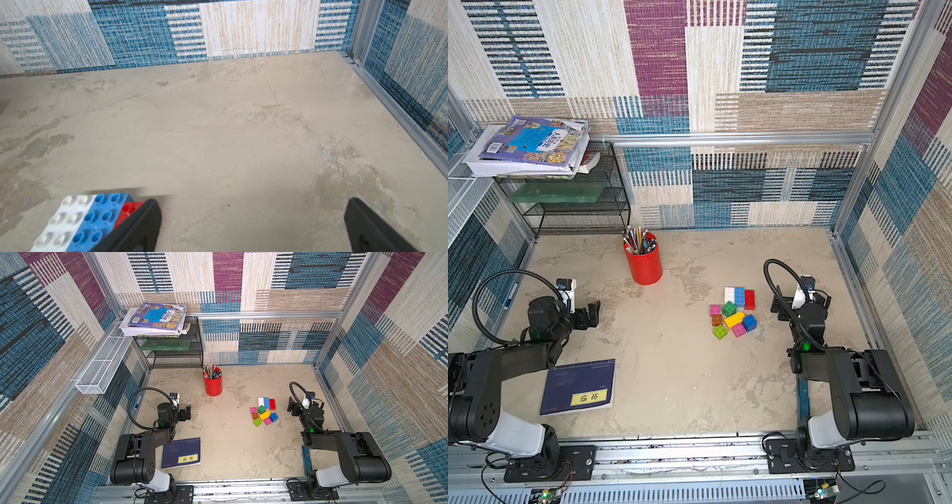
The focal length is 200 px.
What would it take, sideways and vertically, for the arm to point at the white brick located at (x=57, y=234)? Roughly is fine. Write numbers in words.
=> Left: one hundred eighty-one millimetres; down: one hundred one millimetres
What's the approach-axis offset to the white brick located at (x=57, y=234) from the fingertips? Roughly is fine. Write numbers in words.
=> Fifty-one millimetres
